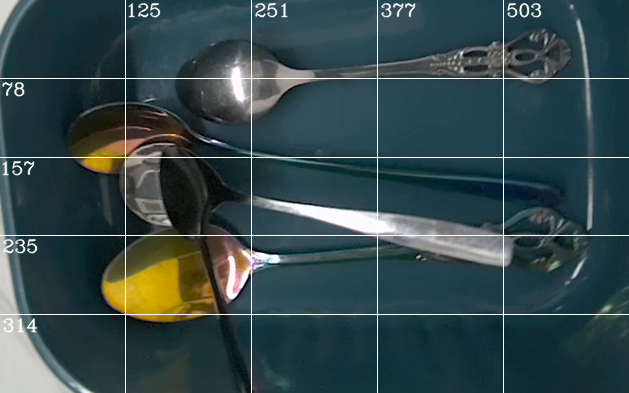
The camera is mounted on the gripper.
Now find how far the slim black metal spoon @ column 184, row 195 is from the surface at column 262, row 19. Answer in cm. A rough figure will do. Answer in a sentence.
My estimate is 8 cm.

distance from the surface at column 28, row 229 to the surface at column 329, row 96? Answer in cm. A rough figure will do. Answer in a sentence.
It's about 14 cm.

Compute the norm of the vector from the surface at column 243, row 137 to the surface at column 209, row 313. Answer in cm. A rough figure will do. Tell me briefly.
Just about 8 cm.

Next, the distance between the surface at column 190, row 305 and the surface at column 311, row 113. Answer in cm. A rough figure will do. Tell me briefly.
roughly 10 cm

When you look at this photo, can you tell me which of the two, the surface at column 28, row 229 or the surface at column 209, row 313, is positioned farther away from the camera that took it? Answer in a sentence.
The more distant is the surface at column 209, row 313.

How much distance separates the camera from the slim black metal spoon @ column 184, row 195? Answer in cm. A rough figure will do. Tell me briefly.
Roughly 24 cm.

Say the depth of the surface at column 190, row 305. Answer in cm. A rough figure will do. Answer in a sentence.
The camera is 24 cm from the surface at column 190, row 305.

